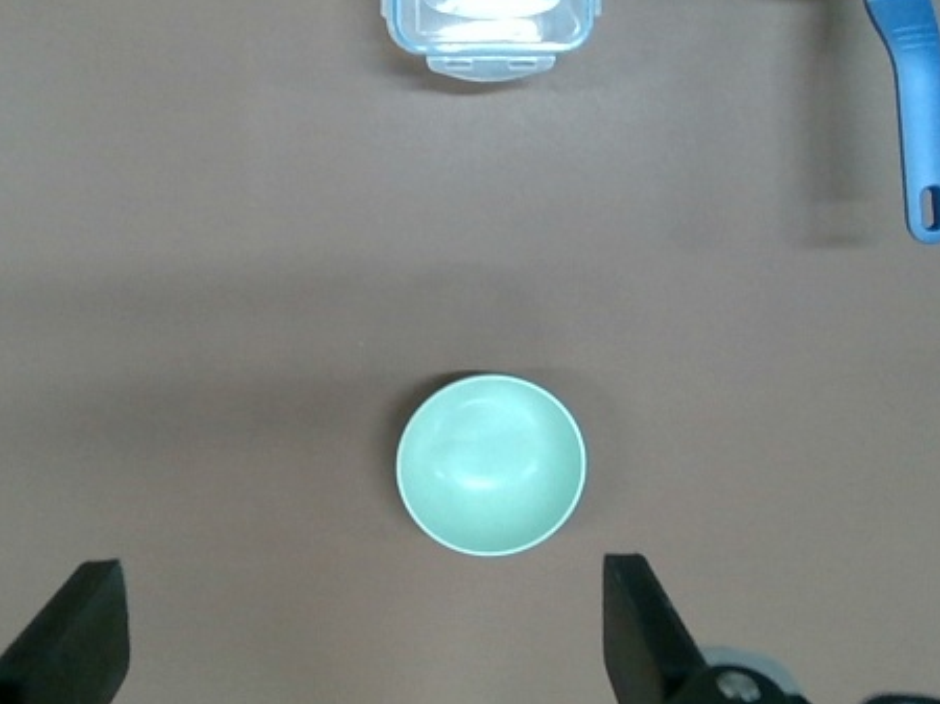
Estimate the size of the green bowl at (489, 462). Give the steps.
Actual span ≈ 13.7 cm
Edge pixels: (397, 464), (585, 464)
Span in the image = 585 - 397 = 188 px
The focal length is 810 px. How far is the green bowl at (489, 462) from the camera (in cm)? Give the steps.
Depth = focal length × actual span / span in the image = 810 × 13.7 / 188 = 59.0 cm
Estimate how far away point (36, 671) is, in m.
0.11
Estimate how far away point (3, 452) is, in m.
0.62
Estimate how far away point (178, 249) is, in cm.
59.9
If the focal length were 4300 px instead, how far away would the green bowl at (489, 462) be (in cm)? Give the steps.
Depth = focal length × actual span / span in the image = 4300 × 13.7 / 188 = 313.4 cm
